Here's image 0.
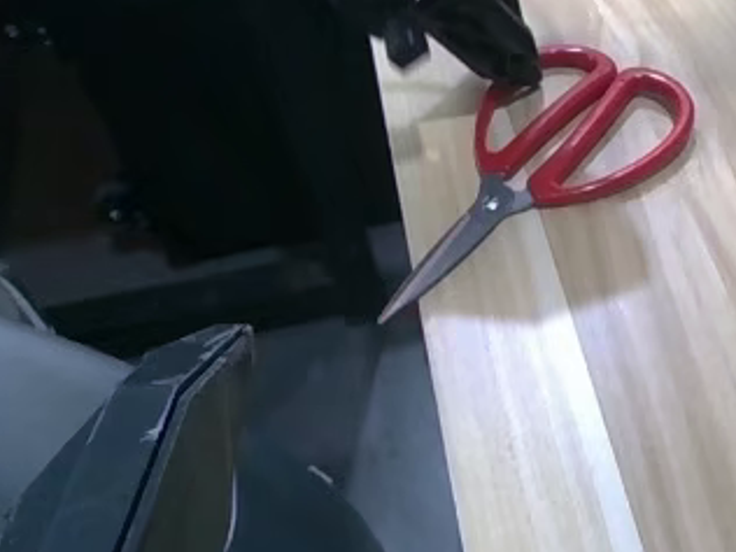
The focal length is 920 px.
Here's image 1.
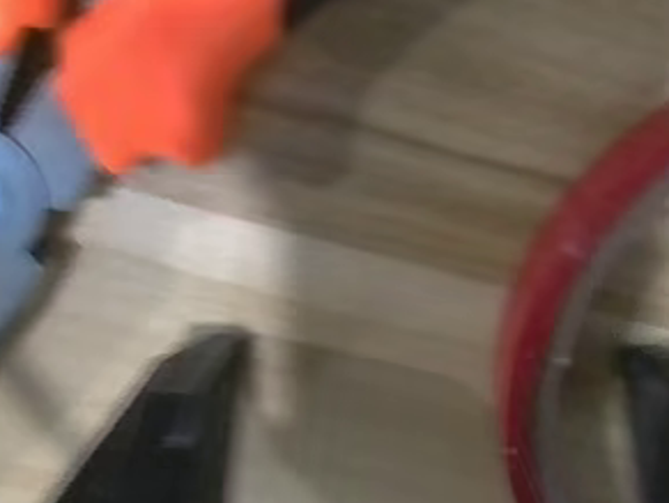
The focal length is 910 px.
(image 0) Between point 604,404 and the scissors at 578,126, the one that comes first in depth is point 604,404.
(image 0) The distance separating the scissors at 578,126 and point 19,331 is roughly 23 cm.
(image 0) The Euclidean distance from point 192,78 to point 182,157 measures 11 cm.
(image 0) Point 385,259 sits 112 cm from the camera.
